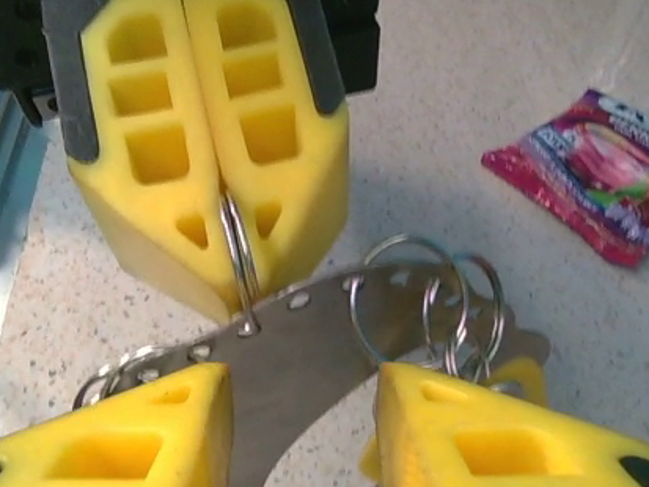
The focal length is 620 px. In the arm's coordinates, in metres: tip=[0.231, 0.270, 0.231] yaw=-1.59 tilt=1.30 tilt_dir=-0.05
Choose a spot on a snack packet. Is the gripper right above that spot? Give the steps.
Snack packet: pixel (613, 172)
Where the gripper would land: (291, 458)
Error right in the image ≈ 0.241 m
Error up in the image ≈ 0.274 m
Image right, in the arm's axes = (cos(yaw), sin(yaw)) = (cos(-1.59), sin(-1.59)) = (-0.019, -1.000)
Image up, in the arm's axes = (-sin(yaw), cos(yaw)) = (1.000, -0.019)
Move = error right × image right + error up × image up = 0.241 × (-0.019, -1.000) + 0.274 × (1.000, -0.019) = (0.269, -0.246) m
Goal = tip + move = (0.231, 0.270) + (0.269, -0.246) = (0.500, 0.024) m
Length of the move = √(0.269² + (-0.246)²) = 0.365 m
Lined up (within 0.02 m)? 0.365 ≥ 0.02, so no
